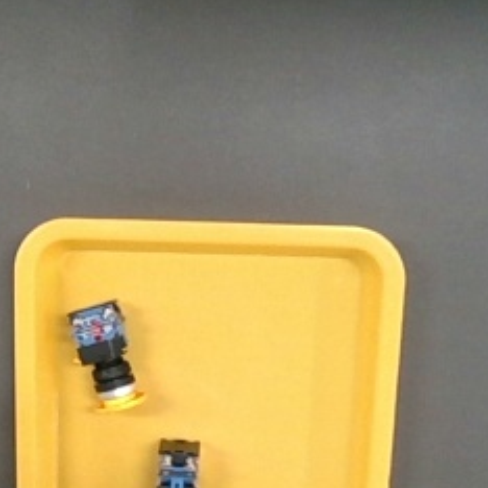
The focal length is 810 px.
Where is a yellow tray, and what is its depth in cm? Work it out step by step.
Pixel: (265, 326)
Endpoints: (18, 441), (391, 453)
Apparent size = sqrt((391 - 18)^2 + (453 - 441)^2) = 373 px
True size ≈ 26.7 cm
Depth = focal length * true size / apparent size = 810 * 26.7 / 373 = 58.0 cm
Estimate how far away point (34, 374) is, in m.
0.576
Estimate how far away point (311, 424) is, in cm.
59.6
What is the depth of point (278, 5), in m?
0.545
